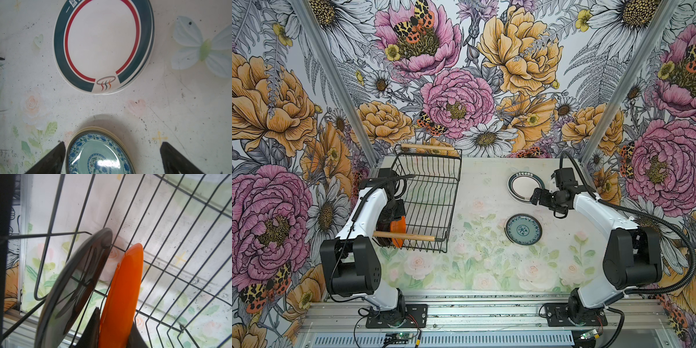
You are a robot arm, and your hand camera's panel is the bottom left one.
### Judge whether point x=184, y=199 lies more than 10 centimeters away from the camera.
yes

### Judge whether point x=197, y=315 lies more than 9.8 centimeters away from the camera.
yes

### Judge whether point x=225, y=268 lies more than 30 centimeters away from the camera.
no

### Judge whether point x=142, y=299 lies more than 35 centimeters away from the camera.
no

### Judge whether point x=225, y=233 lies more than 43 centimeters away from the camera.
no

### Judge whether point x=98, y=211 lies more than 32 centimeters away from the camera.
no

